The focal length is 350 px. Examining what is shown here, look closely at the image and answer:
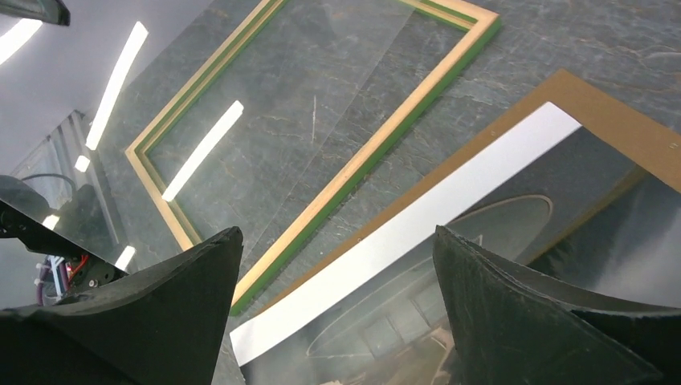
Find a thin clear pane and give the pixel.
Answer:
(321, 96)

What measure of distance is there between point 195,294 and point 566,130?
0.332 metres

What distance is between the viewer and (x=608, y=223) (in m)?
0.267

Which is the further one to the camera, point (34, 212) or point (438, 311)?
point (34, 212)

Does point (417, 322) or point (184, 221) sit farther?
point (184, 221)

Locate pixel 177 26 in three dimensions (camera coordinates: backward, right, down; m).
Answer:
(-0.647, -0.304, -0.315)

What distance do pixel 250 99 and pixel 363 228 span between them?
10.61 inches

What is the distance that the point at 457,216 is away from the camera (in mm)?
320

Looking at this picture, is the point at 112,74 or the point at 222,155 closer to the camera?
the point at 222,155

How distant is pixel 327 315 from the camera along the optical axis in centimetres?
33.7

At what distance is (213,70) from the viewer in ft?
1.778

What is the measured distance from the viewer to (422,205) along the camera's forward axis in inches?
13.32

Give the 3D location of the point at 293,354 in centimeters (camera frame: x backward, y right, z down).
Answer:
(-33.7, -4.4, 15.6)

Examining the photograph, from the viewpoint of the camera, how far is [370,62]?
43.5cm

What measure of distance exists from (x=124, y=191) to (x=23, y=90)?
0.301 metres

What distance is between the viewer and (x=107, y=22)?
61.0 centimetres

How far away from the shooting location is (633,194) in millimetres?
268

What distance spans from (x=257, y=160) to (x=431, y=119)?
0.223 metres
